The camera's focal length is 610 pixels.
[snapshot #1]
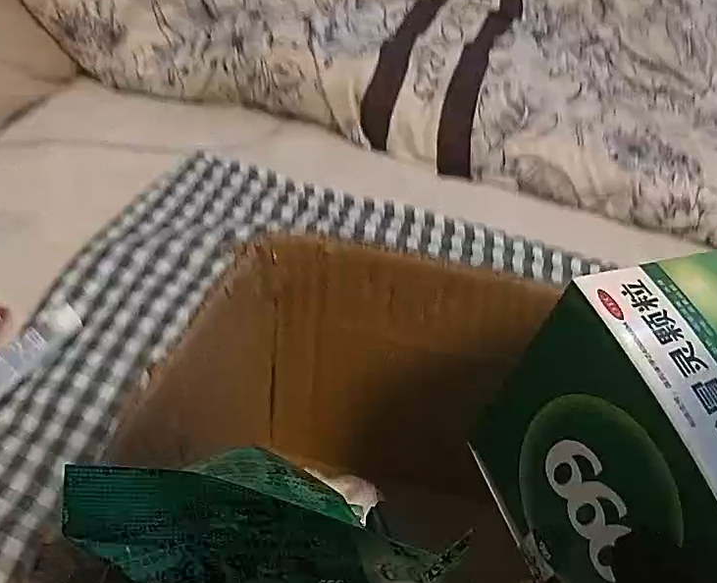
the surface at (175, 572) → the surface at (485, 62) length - 70.1 cm.
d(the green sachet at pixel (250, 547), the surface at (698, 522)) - 9.3 cm.
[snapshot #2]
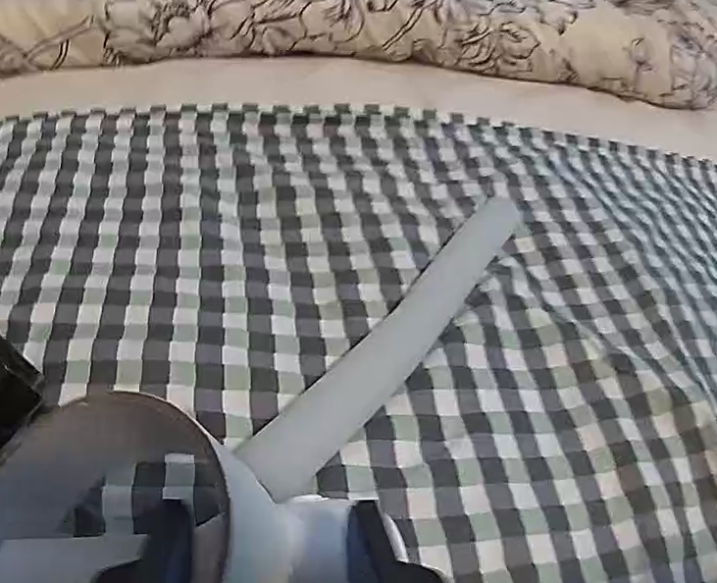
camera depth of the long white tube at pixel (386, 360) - 21.7 cm.
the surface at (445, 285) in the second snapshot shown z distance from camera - 25.7 cm.
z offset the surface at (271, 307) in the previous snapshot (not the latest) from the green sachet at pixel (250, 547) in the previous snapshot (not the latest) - 18.0 cm.
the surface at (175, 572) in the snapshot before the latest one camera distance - 8.3 cm.
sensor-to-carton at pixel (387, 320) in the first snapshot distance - 26.3 cm.
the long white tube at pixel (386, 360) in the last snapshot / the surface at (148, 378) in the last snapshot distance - 8.4 cm.
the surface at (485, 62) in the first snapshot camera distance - 68.0 cm.
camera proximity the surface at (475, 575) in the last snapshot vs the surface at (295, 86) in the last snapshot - The surface at (475, 575) in the last snapshot.
